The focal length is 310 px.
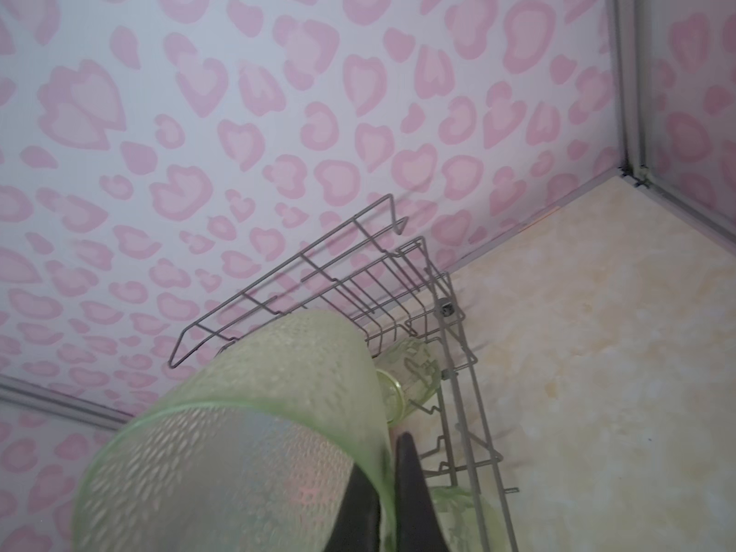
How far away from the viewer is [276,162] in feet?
1.491

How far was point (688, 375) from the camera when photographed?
0.297 metres

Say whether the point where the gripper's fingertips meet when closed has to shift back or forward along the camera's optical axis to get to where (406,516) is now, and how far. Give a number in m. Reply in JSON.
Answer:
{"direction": "back", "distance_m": 0.031}

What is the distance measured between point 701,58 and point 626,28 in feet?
0.279

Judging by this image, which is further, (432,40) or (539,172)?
(539,172)

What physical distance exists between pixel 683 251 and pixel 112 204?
2.538ft

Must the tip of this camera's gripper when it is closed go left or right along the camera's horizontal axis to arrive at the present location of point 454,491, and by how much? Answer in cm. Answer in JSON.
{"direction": "right", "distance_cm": 7.6}

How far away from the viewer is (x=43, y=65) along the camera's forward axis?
0.370m

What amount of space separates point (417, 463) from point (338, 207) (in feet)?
1.494

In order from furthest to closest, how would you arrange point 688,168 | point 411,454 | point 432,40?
point 688,168 > point 432,40 > point 411,454

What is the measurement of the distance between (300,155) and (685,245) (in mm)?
513

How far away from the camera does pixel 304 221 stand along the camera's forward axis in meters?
0.518

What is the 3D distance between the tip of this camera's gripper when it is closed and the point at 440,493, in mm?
237

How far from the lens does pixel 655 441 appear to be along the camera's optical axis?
0.287 metres

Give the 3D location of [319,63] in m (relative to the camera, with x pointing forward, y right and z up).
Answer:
(0.382, -0.058, 0.243)

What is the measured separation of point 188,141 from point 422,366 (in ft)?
1.360

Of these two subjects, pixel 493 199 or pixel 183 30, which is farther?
pixel 493 199

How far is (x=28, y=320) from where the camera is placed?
1.936 feet

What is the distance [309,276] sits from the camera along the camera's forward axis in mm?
594

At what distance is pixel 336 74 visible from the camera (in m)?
0.391

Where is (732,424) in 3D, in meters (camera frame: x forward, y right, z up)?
(0.263, 0.334, -0.127)

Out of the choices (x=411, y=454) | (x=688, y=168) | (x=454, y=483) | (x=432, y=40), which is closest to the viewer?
(x=411, y=454)

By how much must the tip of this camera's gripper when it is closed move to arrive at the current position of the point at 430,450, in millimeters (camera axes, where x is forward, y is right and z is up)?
(320, 82, -171)

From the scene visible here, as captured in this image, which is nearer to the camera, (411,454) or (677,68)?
(411,454)

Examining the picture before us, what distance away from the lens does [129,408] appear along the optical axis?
78.7cm

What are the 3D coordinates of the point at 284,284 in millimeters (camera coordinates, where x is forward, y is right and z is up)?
(594, -157, -16)

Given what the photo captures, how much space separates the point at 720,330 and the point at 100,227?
31.87 inches
